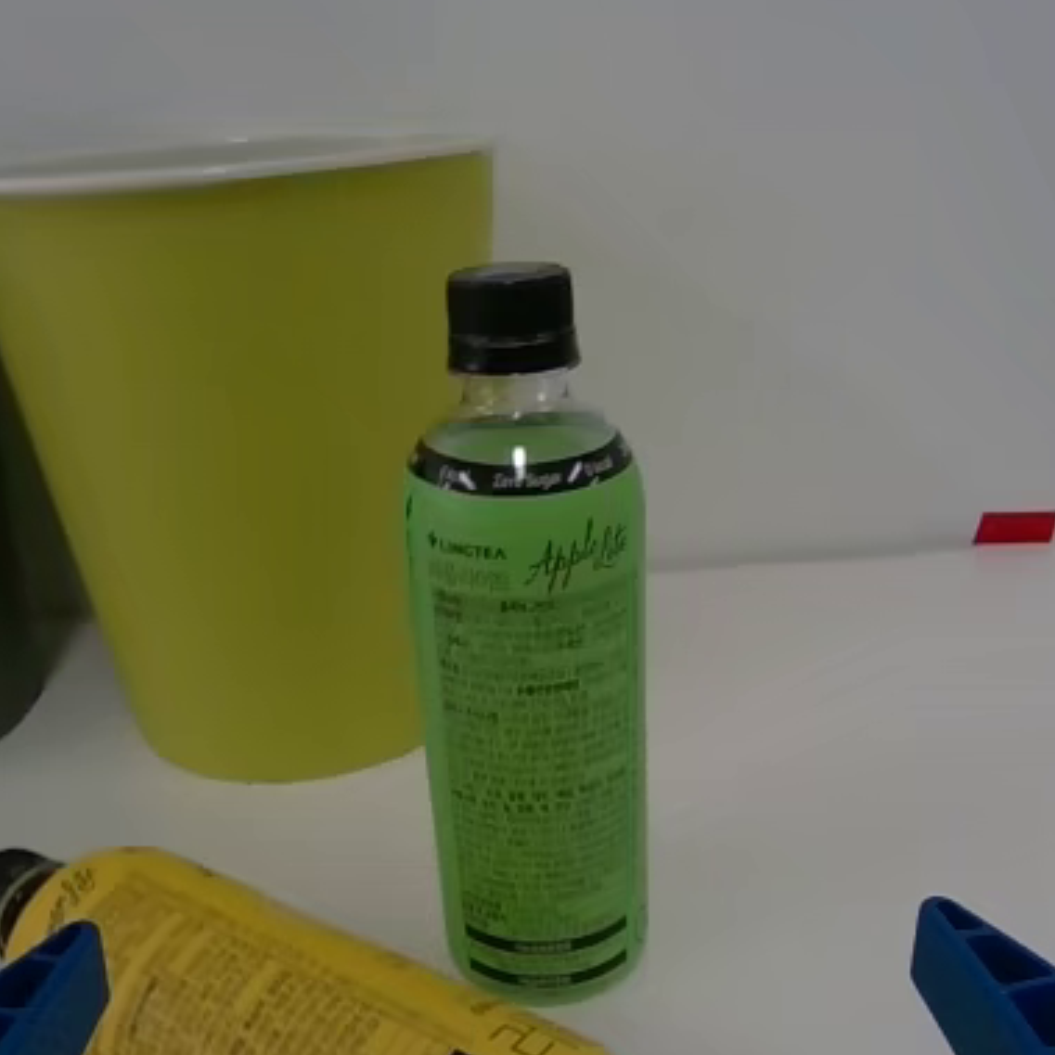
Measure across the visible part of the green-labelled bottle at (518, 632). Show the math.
Actual size ~ 5.8 cm
Opposite edges: (417, 634), (642, 631)
Size in the image = sqrt((642 - 417)**2 + (634 - 631)**2) = 225 px
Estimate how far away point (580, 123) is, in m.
0.481
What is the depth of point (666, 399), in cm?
55.1
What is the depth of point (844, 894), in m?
0.361
